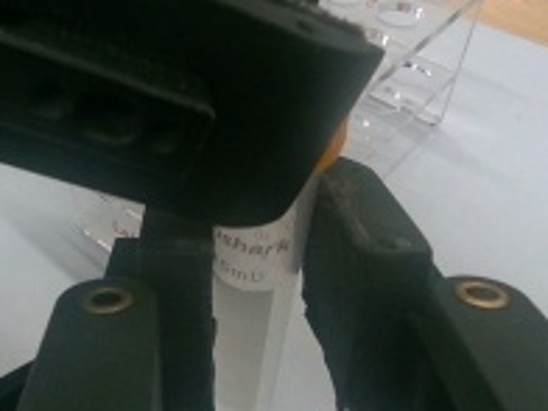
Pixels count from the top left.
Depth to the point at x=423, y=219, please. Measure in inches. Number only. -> 10.0
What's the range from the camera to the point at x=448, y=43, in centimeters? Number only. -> 27.4
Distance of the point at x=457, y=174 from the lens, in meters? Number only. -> 0.274
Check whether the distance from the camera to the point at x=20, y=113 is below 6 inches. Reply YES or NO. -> YES
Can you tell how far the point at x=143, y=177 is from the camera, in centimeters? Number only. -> 6.9
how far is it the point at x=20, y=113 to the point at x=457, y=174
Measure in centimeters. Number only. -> 23.9
